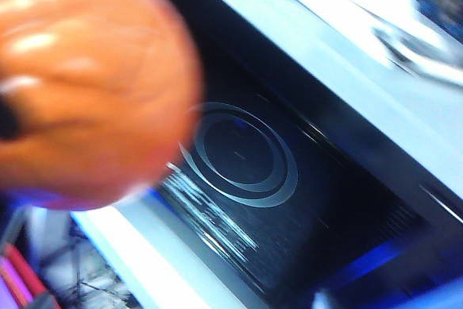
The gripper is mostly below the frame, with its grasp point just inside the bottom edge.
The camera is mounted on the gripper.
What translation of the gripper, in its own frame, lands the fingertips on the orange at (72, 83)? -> Left 2.4 cm / up 5.3 cm / forward 1.4 cm
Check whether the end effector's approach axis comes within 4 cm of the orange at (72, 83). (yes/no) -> No
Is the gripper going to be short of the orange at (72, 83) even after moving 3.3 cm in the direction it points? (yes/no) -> No
